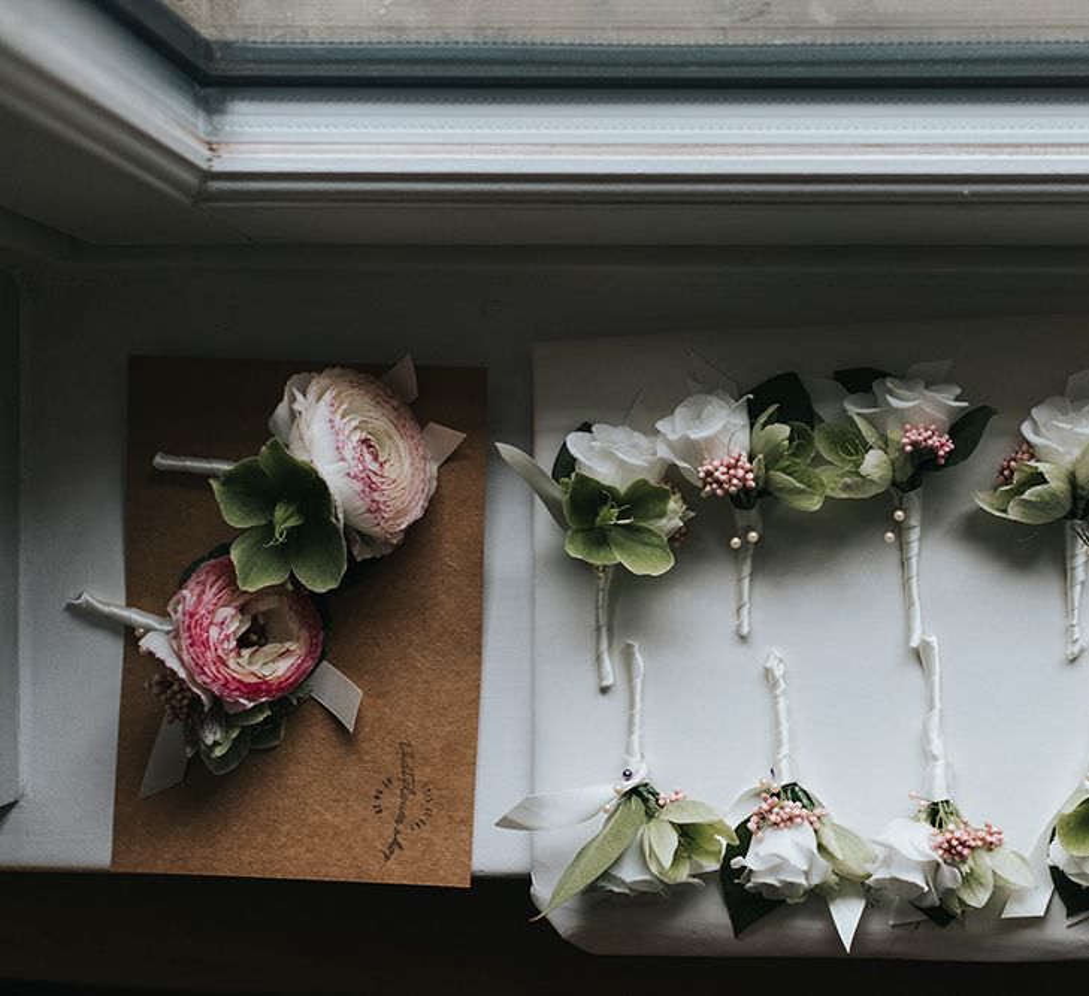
**From where this photo was taken, how far away is the boutonniere at (326, 478)?
A) 693 mm
B) 368 mm**
A

**Estimate how far from the lens the wrapped flower stem at (911, 559) is.
A) 1288 mm
B) 717 mm**
B

**What length does the kraft brown card have?
A) 1234 mm
B) 210 mm
C) 684 mm
D) 379 mm**
B

**Please estimate how far the white rose at (907, 405) lies from the kraft brown card at (368, 639).
A) 408 mm
B) 233 mm**
B

